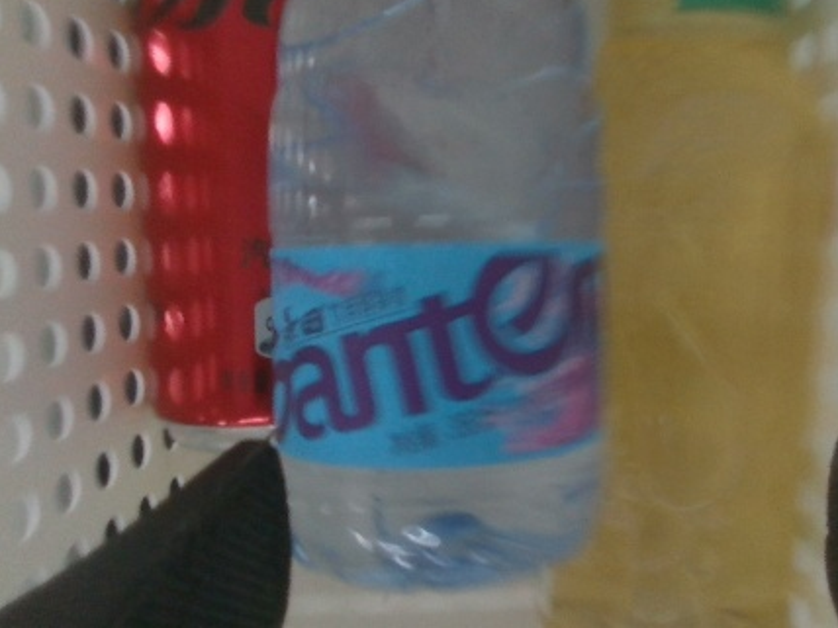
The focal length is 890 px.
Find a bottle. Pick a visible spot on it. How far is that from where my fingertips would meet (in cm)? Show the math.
Where the fingertips would meet: at (559, 507), depth ≈ 11.9 cm
Bottle: at (443, 306), depth ≈ 15.4 cm
Ahead = object depth − fingertip depth = 15.4 − 11.9 = 3.5 cm
Right of the fingertips ≈ -1.9 cm
Down from the fingertips ≈ -2.6 cm
Total distance = √(ahead² + right² + down²) = √(3.5² + (-1.9)² + (-2.6)²) = 4.8 cm
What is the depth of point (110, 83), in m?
0.198
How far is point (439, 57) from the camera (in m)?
0.161
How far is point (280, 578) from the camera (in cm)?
11.6
